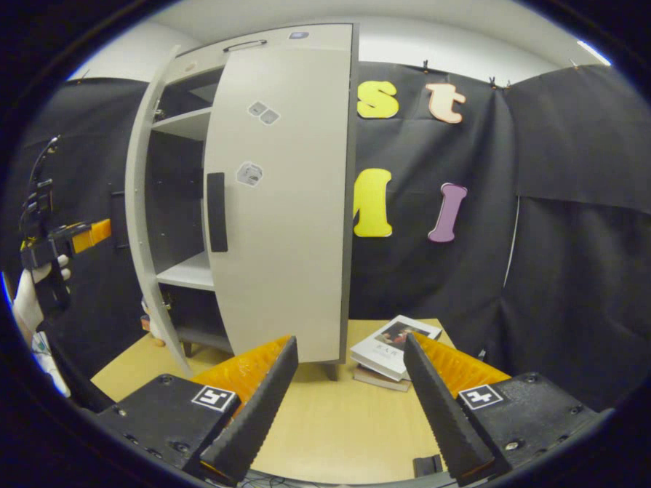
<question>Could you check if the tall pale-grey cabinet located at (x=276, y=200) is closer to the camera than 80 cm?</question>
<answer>Yep.</answer>
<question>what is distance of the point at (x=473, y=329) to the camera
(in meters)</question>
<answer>The depth is 1.012 m.</answer>
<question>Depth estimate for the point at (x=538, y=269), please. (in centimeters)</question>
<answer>I'd say 68.2 cm.</answer>
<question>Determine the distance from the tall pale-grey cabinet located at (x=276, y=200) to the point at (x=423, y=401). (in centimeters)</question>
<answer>It comes to 38.0 cm.</answer>
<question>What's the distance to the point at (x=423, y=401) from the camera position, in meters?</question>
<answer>About 0.083 m.</answer>
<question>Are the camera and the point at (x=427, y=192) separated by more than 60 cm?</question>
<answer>Yep.</answer>
